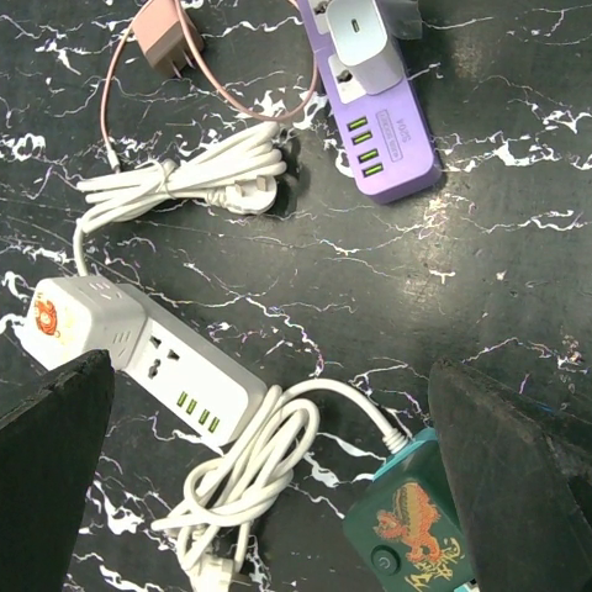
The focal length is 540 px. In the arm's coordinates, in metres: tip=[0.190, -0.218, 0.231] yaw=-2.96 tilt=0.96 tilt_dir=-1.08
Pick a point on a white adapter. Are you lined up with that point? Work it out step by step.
White adapter: at (365, 43)
Going straight down, the gripper lands at: (408, 332)
Gap right in the picture ~ -0.008 m
Gap up in the picture ~ 0.157 m
Picture right, in the arm's axes = (cos(yaw), sin(yaw)) = (cos(-2.96), sin(-2.96)) = (-0.984, -0.181)
Picture up, in the arm's axes = (-sin(yaw), cos(yaw)) = (0.181, -0.984)
Move = gap right * picture right + gap up * picture up = -0.008 * (-0.984, -0.181) + 0.157 * (0.181, -0.984) = (0.036, -0.153) m
Goal = tip + move = (0.190, -0.218) + (0.036, -0.153) = (0.226, -0.371) m
Distance to move = sqrt(0.036**2 + (-0.153)**2) = 0.157 m
Lined up (within 0.02 m)? 0.157 >= 0.02, so no
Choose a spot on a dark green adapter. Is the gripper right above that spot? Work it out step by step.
Dark green adapter: at (405, 535)
Going straight down, the gripper lands at: (408, 332)
Gap right in the picture ~ 0.014 m
Gap up in the picture ~ -0.095 m
Picture right, in the arm's axes = (cos(yaw), sin(yaw)) = (cos(-2.96), sin(-2.96)) = (-0.984, -0.181)
Picture up, in the arm's axes = (-sin(yaw), cos(yaw)) = (0.181, -0.984)
Move = gap right * picture right + gap up * picture up = 0.014 * (-0.984, -0.181) + (-0.095) * (0.181, -0.984) = (-0.031, 0.091) m
Goal = tip + move = (0.190, -0.218) + (-0.031, 0.091) = (0.159, -0.127) m
Distance to move = sqrt((-0.031)**2 + 0.091**2) = 0.096 m
Lined up (within 0.02 m)? 0.096 >= 0.02, so no
